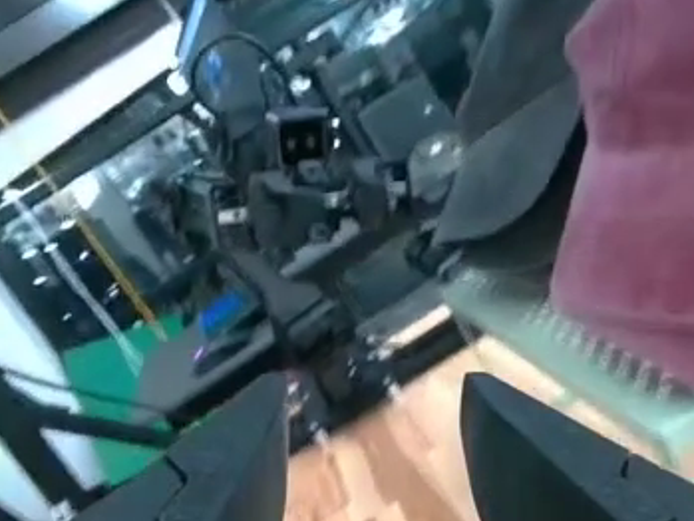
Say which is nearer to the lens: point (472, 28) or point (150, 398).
Pretty sure it's point (150, 398).

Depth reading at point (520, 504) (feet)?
0.3 feet.

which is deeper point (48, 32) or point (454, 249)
Point (48, 32), I'd say.

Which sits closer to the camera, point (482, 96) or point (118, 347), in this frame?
Going with point (482, 96).

